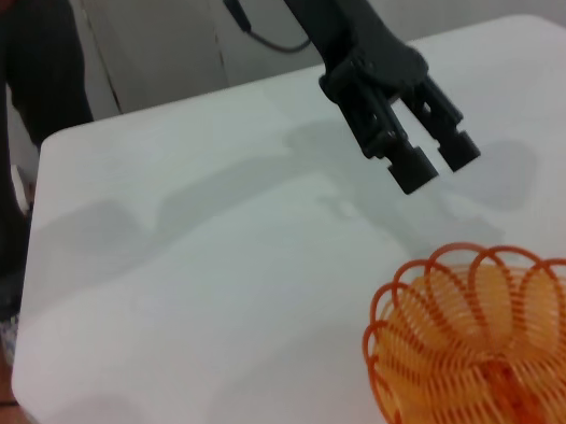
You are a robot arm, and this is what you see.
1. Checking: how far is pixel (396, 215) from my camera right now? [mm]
Estimated at 511 mm.
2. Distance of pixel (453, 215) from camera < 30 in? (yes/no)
Yes
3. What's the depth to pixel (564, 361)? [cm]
It's about 34.2 cm away.
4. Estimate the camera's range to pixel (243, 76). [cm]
I'd say 203.2 cm.
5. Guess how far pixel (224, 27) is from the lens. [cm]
It's 193.6 cm away.
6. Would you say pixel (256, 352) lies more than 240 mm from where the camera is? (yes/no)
Yes
